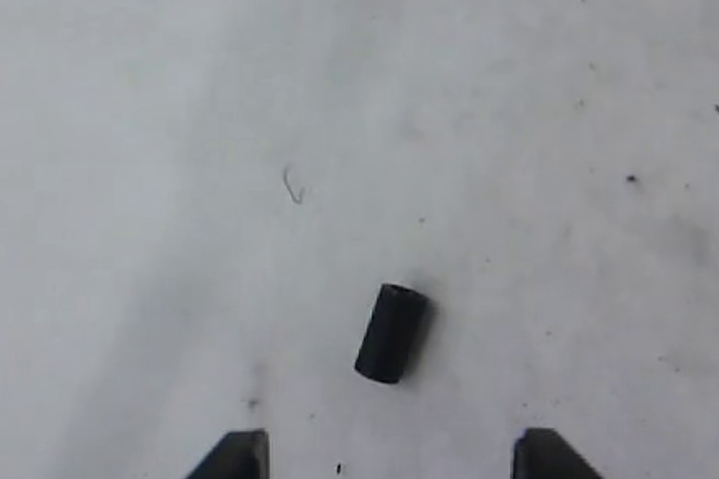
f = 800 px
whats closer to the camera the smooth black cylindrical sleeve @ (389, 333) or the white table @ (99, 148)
The smooth black cylindrical sleeve

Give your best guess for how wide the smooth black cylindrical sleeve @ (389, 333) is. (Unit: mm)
About 18 millimeters

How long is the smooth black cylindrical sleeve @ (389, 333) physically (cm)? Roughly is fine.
About 4 centimeters

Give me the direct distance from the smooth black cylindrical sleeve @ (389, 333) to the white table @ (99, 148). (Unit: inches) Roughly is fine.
About 8 inches

